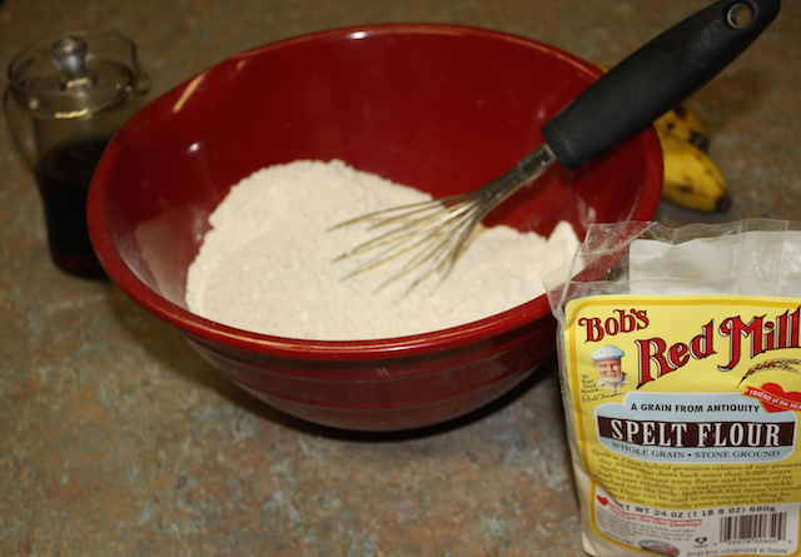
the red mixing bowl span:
29 centimeters.
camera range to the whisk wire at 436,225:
68 centimeters.
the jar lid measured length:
7 centimeters.
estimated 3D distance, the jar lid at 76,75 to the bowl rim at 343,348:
27 centimeters.
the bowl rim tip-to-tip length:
23 centimeters.
